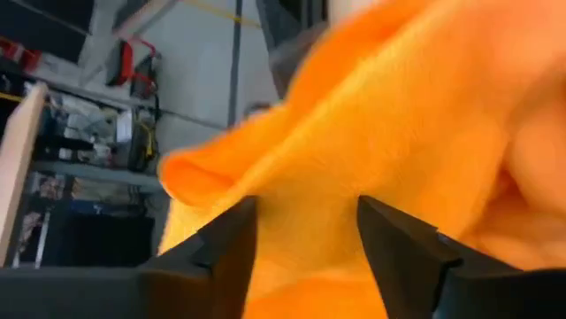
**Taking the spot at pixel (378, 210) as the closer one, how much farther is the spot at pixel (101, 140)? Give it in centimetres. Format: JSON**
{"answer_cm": 235.8}

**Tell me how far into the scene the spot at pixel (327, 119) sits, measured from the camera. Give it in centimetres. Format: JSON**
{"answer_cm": 10.4}

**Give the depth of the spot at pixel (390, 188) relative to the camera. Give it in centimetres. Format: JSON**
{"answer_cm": 11.5}

